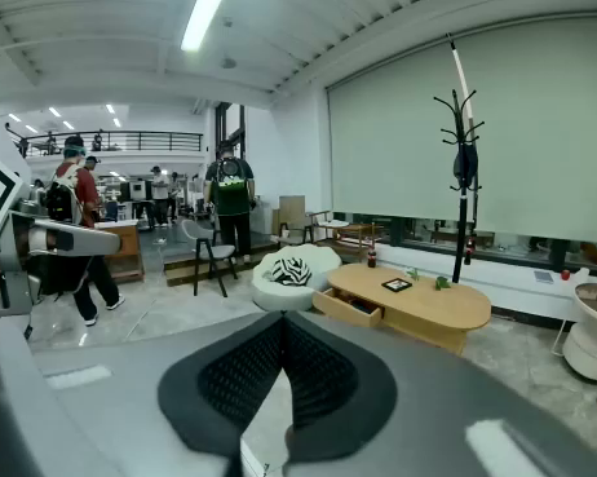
[request] How distant is the spot at (x=115, y=190) from the spot at (x=348, y=229) in m? No need to be exact.
[reply] 6.4
[request] Does the spot at (x=314, y=136) appear deeper in the image than the spot at (x=348, y=229)? (Y/N)
[reply] Y
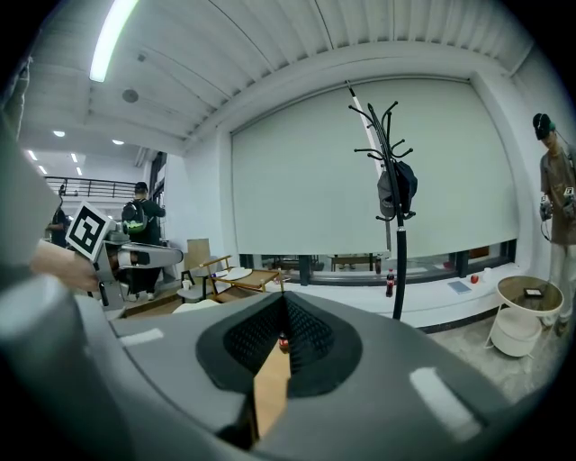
[request] How distant is the spot at (x=289, y=120) from the spot at (x=342, y=174) in m? No need to be exact.
[reply] 0.9
[request] Does the spot at (x=236, y=222) appear deeper in the image than the spot at (x=342, y=174)? (Y/N)
[reply] Y
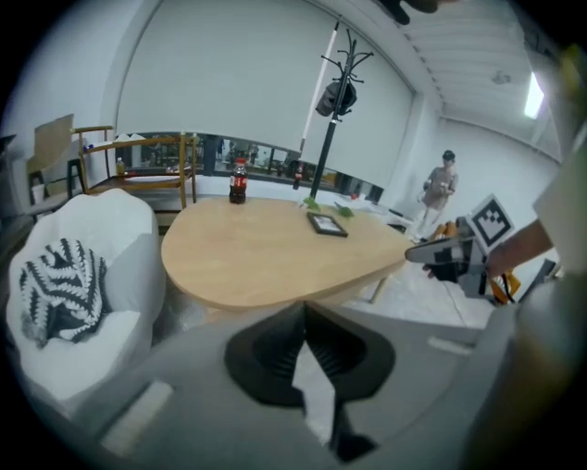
[request] How distant is the spot at (x=284, y=119) from the spot at (x=225, y=151) in m? No need to be exact.
[reply] 0.6
